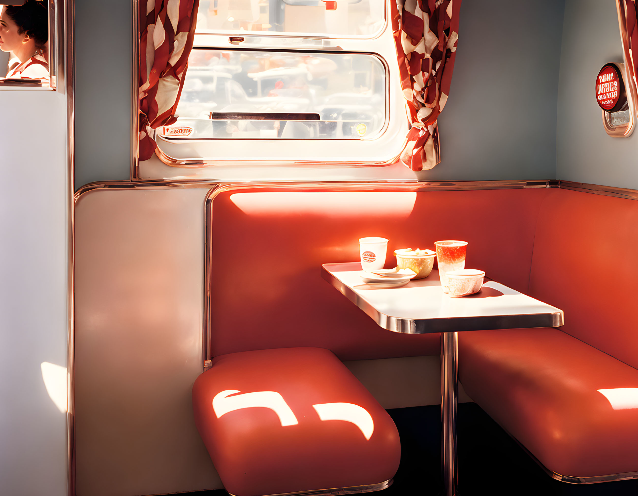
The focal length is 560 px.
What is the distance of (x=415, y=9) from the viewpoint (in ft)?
7.56

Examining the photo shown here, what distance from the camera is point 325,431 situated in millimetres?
1599

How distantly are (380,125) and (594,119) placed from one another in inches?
36.0

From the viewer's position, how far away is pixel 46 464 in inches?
68.6

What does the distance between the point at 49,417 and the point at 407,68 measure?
185 cm

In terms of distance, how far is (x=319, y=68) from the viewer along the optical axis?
239 centimetres

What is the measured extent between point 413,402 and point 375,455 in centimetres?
103

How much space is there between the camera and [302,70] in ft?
7.79

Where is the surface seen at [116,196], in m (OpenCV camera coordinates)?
(-0.76, -0.19, 2.12)

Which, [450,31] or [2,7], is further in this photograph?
[450,31]

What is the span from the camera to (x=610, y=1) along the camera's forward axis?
2.30m

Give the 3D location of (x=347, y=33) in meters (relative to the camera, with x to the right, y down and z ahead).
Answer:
(0.12, -0.91, 2.40)

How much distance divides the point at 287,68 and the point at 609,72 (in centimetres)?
131

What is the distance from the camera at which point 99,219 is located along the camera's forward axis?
2107 millimetres

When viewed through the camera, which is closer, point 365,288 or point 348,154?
point 365,288

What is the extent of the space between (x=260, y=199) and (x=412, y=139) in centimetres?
71

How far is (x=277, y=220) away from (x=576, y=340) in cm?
128

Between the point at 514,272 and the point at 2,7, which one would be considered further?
the point at 514,272

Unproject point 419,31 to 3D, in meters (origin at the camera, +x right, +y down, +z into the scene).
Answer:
(0.41, -0.89, 2.32)

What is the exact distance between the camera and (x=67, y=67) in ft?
5.62

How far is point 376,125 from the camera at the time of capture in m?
2.49
